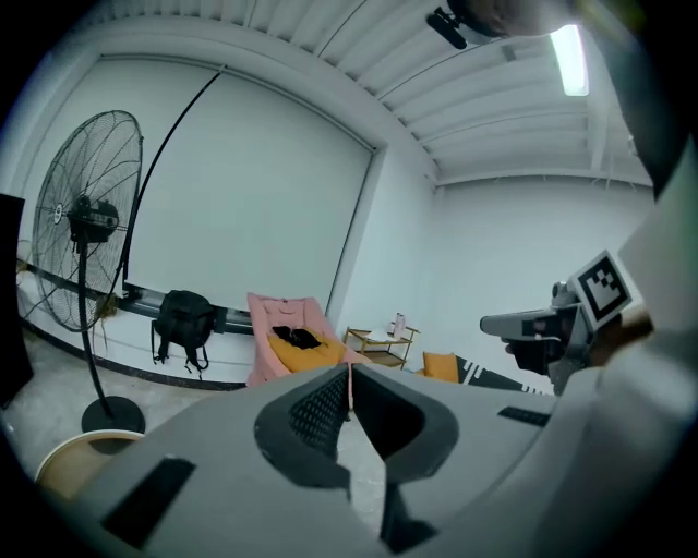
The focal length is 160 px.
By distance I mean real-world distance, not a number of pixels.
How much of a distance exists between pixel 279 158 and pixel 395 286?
5.639 feet

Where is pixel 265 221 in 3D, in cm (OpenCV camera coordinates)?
(-67.8, -45.6, 121.4)

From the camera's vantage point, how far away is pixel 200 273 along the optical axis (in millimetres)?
989

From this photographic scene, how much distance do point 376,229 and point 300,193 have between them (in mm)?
789

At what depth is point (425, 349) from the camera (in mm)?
1856

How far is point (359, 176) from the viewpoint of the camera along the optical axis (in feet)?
5.361

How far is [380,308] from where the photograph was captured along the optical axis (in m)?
1.732

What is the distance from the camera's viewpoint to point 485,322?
7.71 inches

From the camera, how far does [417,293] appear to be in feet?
6.927

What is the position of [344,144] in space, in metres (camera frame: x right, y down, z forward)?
(-0.055, -1.428, 1.474)

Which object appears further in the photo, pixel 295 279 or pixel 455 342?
pixel 455 342

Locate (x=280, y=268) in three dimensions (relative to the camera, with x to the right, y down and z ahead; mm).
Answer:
(-583, -78, 1342)

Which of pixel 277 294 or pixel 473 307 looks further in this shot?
pixel 473 307

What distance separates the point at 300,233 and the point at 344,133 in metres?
1.239

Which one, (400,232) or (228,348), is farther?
(400,232)

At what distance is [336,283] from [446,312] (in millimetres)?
1347

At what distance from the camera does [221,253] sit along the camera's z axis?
1.066 meters

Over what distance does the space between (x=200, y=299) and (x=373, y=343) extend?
4.526 ft

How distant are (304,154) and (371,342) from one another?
1771 millimetres

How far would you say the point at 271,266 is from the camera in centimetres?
129.4

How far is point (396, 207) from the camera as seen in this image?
169.7 centimetres
